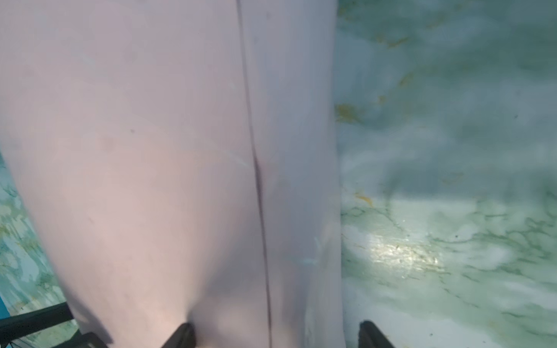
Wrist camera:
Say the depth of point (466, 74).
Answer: Looks like 10.3 cm.
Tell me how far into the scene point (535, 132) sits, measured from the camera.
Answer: Point (535, 132) sits about 9.9 cm away.
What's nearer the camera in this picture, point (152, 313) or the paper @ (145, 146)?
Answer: The paper @ (145, 146) is nearer.
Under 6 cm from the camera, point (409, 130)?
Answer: No
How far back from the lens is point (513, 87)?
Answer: Somewhere near 9.8 cm.
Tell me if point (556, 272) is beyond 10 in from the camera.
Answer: No
